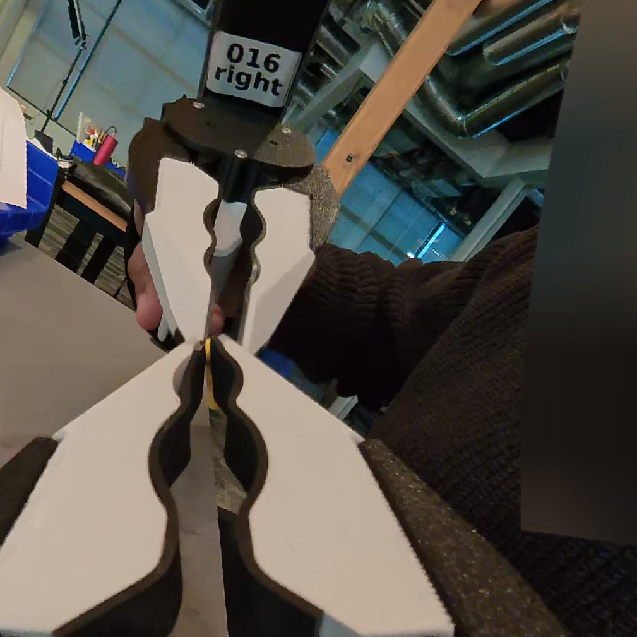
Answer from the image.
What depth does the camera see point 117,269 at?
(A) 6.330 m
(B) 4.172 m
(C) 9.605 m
B
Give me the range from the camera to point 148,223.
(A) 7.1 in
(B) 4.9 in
A
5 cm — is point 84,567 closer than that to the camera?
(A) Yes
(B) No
B
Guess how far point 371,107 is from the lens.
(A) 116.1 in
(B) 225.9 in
A
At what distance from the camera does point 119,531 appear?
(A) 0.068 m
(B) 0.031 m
A
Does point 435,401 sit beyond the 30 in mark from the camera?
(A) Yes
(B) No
B
